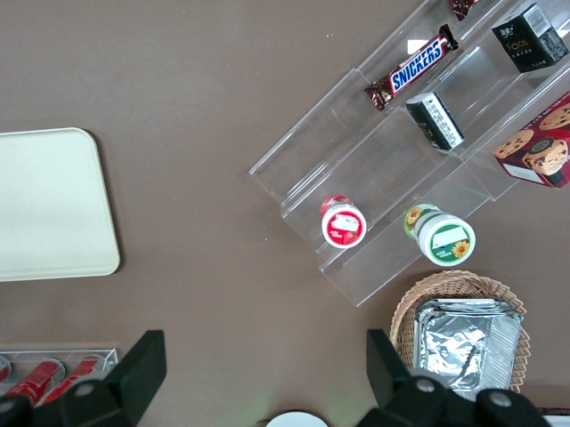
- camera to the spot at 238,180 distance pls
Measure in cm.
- 58.5 centimetres
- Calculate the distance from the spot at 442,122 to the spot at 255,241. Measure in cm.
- 34.4 centimetres
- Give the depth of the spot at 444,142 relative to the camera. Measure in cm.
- 44.7 centimetres
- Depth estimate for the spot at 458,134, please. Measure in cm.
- 43.6 centimetres
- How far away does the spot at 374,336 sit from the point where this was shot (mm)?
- 128 millimetres
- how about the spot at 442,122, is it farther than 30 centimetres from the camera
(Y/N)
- Y
